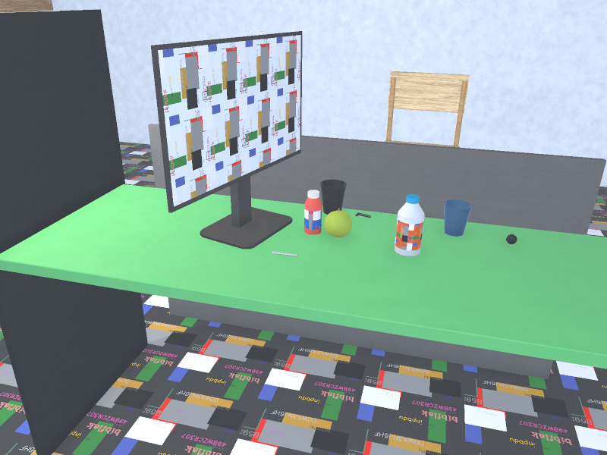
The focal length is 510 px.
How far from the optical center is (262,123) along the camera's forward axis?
4.321 ft

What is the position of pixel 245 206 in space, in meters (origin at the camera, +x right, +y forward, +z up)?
(-0.154, 1.351, 0.055)

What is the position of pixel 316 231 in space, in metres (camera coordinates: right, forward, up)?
(0.035, 1.336, -0.011)

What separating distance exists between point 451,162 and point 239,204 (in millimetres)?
697

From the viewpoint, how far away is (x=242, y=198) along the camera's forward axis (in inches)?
52.39

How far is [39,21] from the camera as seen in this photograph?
1253 mm

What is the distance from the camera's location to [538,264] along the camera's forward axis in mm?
1204

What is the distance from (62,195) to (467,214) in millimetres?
1088

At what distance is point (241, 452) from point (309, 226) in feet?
2.345

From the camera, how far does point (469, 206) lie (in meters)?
1.333

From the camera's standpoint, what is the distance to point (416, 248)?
4.033ft

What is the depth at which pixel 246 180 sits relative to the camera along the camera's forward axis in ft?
4.368

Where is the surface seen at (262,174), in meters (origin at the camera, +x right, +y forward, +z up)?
(-0.141, 1.776, 0.186)

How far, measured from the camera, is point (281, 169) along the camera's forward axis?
68.90 inches

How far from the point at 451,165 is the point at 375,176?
24.0cm

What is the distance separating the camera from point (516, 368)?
182.3 centimetres

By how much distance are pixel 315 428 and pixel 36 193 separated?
1.052 metres

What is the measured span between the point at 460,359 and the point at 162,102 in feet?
4.635

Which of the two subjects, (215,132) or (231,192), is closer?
(215,132)

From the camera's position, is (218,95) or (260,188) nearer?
(218,95)

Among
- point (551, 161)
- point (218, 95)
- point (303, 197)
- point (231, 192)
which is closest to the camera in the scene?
point (218, 95)

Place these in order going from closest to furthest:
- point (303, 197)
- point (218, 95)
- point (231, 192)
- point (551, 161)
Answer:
point (218, 95), point (231, 192), point (551, 161), point (303, 197)
